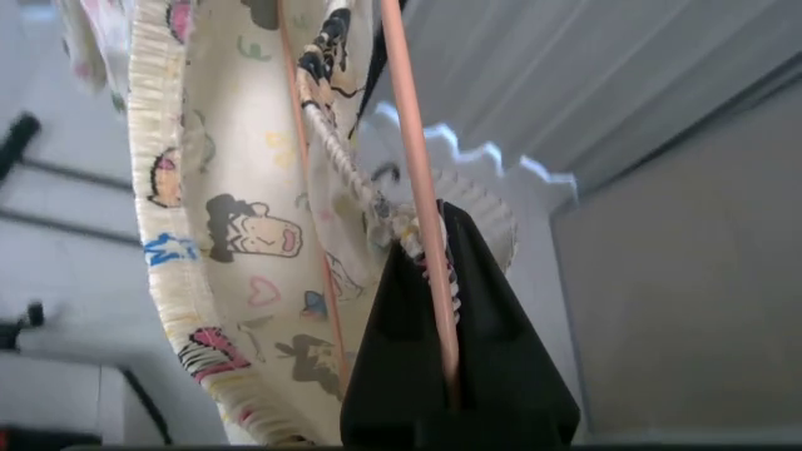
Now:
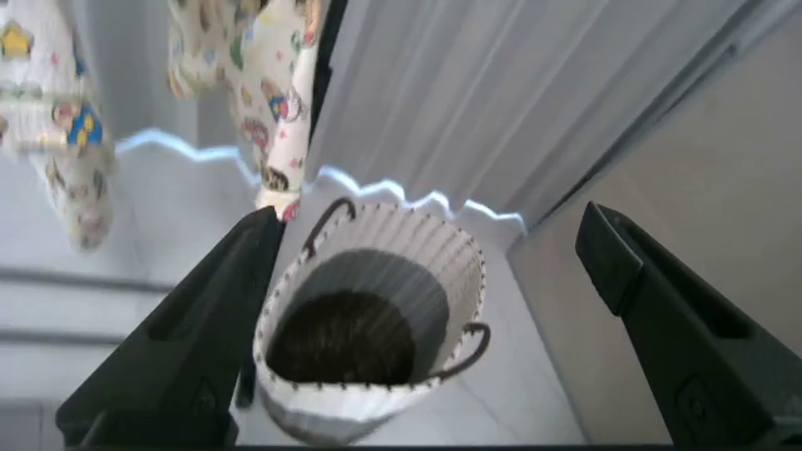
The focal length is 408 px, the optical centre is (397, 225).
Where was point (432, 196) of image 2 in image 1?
[486, 148]
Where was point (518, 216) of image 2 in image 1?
[572, 179]
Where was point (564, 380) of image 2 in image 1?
[578, 349]
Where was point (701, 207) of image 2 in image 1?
[767, 217]
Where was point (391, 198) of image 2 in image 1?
[445, 145]
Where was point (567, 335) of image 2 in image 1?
[591, 309]
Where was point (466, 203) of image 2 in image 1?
[520, 161]
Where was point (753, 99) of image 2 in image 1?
out of view
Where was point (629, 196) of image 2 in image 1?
[693, 187]
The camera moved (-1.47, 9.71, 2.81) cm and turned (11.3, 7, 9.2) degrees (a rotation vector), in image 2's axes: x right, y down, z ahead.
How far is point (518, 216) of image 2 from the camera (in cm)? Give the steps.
Match in image 1: (572, 179)
Lens distortion: small
With the camera's turn undone = (572, 179) rotated by (-11.3, -7, -9.2) degrees = (512, 238)
Disparity in y = 238 - 216 = 22 px
Pixels from centre = 238 - 225 = 13 px
Depth = (focal length * move down - pixels from centre * move ahead) / disparity = (408 * 9.71 - 13 * 2.81) / 22 = (3961.68 - 36.53) / 22 = 3925.15 / 22 = 178.4 cm
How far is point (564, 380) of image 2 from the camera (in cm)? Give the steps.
Match in image 1: (578, 349)
Lens distortion: small
With the camera's turn undone = (578, 349) rotated by (-11.3, -7, -9.2) degrees = (556, 406)
Disparity in y = 406 - 380 = 26 px
Pixels from centre = 406 - 225 = 181 px
Depth = (focal length * move down - pixels from centre * move ahead) / disparity = (408 * 9.71 - 181 * 2.81) / 26 = (3961.68 - 508.61) / 26 = 3453.07 / 26 = 132.8 cm
